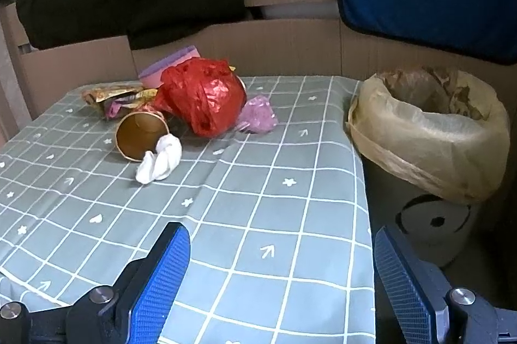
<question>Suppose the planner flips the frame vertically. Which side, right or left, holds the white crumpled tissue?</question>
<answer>left</answer>
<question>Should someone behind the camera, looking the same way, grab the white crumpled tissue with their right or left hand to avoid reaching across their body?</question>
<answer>left</answer>
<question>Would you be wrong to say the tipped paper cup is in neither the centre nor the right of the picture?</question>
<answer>no</answer>
